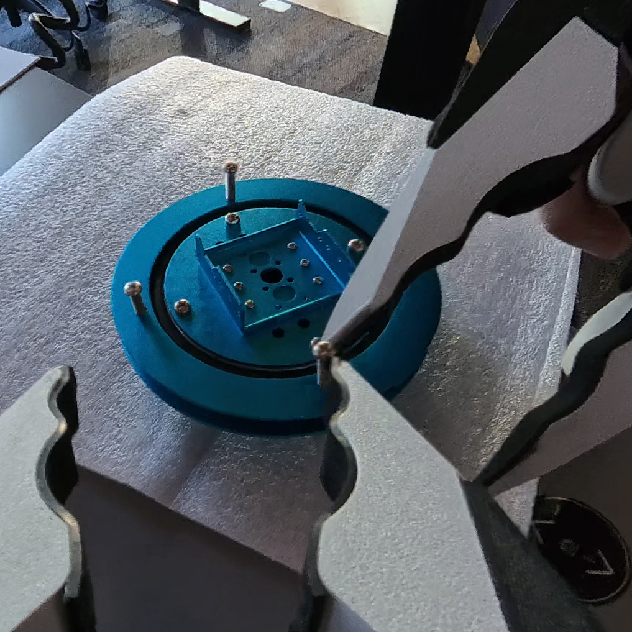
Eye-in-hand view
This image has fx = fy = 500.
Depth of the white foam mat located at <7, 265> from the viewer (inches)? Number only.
8.8
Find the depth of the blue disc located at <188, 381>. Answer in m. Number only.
0.158
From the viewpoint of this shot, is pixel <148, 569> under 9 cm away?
No
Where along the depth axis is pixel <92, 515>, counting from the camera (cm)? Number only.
15.2
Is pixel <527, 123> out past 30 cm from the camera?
No
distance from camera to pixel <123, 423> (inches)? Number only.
6.9
